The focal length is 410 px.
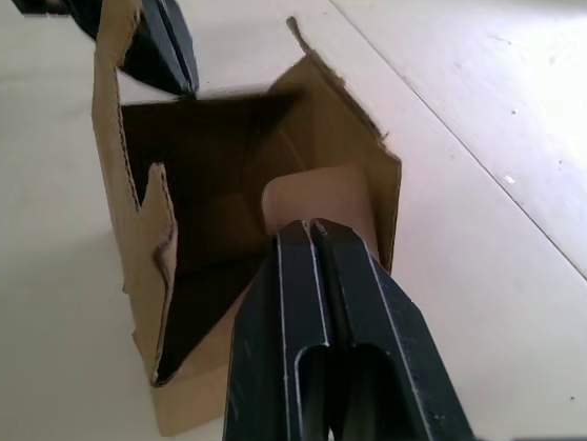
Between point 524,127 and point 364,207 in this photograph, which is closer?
point 364,207

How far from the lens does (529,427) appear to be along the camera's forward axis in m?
0.16

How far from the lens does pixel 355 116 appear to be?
0.11 metres

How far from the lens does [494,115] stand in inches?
10.68

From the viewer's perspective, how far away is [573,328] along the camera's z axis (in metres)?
0.19

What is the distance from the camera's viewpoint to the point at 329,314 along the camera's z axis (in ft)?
0.21

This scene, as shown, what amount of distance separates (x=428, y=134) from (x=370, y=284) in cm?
20.8

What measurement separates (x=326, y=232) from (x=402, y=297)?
2.7 cm

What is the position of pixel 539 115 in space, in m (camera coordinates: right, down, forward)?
(0.162, -0.070, 0.276)

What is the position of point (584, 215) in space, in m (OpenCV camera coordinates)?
(0.160, -0.003, 0.231)

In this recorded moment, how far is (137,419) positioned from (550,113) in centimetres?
30.0

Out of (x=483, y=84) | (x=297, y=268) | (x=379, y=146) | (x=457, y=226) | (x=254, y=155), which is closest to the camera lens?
(x=297, y=268)

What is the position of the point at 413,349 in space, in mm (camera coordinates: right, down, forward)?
(18, 19, 61)

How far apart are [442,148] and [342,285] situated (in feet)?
0.67

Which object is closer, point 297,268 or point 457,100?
point 297,268

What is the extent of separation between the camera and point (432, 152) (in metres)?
0.25

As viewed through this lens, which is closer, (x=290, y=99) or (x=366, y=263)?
(x=366, y=263)

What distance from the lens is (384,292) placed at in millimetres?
68

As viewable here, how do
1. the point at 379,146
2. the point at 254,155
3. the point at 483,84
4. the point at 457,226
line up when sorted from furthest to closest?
1. the point at 483,84
2. the point at 457,226
3. the point at 254,155
4. the point at 379,146

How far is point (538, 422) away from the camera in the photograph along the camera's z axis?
0.523 feet

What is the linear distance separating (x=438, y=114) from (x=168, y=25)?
0.600 ft

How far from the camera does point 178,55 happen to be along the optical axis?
14.7 cm
